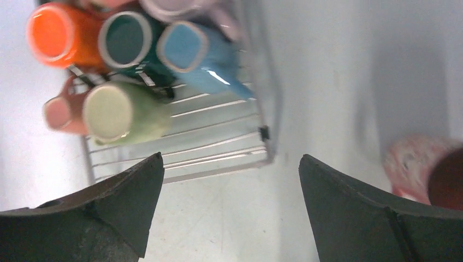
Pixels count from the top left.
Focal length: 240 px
the green cup at (126, 114) est. width: 78 mm
distant one of the green cup at (126, 114), the blue cup at (196, 53): The green cup
the green cup at (126, 114) real-world length: 112 mm
the blue cup at (196, 53) to the green cup at (126, 114) straight line: 118 mm
